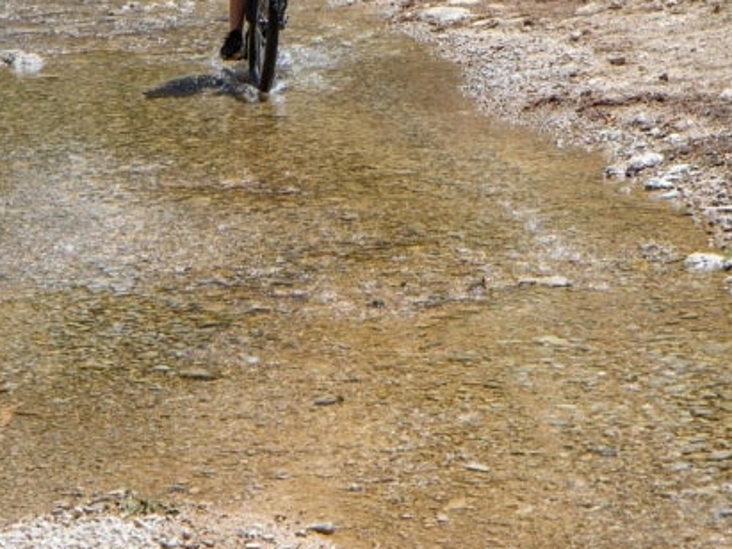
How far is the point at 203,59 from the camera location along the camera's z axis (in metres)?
10.4

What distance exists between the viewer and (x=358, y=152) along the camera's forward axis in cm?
788

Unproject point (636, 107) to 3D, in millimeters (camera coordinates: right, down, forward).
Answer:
(1495, -922, 8454)

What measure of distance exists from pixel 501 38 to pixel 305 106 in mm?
2285

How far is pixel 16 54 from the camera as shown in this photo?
10609 mm

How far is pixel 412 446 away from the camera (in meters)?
4.60

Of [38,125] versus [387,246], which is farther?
[38,125]

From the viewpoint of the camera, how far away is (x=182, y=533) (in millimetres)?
4041

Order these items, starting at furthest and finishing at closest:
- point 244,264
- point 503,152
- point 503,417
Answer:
1. point 503,152
2. point 244,264
3. point 503,417

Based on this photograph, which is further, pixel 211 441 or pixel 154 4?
pixel 154 4

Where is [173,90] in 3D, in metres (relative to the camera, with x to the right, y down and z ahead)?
(-1.21, -1.16, 9.45)

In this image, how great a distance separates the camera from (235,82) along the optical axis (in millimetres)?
9587

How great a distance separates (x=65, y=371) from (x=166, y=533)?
132cm

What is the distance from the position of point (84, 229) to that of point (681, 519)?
345 cm

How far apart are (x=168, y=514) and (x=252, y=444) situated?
0.51 meters

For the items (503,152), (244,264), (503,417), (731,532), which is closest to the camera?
(731,532)

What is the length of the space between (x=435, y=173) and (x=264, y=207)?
0.97 metres

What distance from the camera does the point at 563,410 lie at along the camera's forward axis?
4799 mm

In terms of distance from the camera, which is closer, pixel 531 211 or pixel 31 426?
pixel 31 426

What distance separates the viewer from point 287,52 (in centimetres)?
1055

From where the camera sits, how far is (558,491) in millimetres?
4303

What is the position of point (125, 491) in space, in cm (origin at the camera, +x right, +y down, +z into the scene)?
(-69, 62, 433)

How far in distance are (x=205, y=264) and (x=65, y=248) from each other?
68 cm
